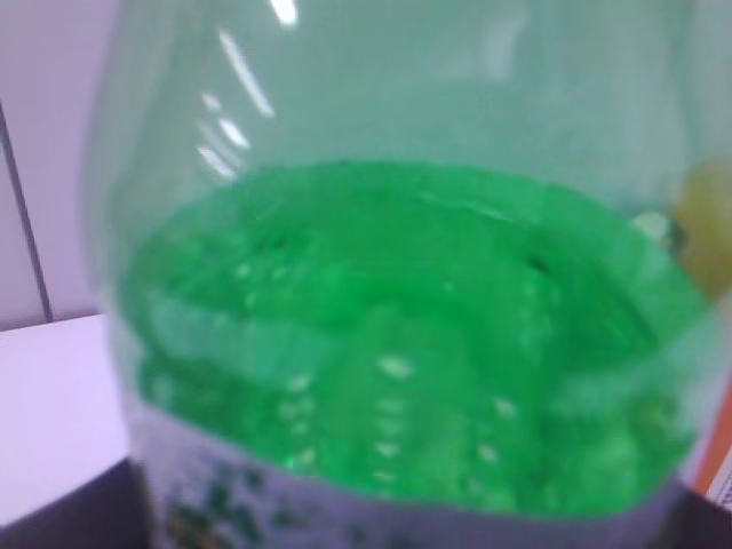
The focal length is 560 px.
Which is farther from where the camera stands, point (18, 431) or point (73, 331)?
point (73, 331)

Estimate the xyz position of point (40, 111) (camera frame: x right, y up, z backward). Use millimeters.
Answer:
(-140, 63, -240)

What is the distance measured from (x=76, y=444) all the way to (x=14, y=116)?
0.479ft

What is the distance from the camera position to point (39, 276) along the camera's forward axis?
0.859 ft

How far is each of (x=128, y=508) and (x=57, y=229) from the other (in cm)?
23.4

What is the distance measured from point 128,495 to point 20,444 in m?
0.125

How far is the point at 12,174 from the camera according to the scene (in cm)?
25.3

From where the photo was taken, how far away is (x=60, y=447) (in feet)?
0.555

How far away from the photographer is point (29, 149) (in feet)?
0.803

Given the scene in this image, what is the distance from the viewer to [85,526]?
0.208 feet

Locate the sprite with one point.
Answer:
(390, 342)

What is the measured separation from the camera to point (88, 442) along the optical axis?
172 mm

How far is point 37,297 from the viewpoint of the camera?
261 millimetres

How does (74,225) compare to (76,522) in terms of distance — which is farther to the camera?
(74,225)

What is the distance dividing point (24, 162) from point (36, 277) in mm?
52

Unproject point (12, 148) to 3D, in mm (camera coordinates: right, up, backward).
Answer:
(-154, 48, -244)

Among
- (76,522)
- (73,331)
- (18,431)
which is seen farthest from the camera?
(73,331)

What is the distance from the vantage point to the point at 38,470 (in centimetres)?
16.2
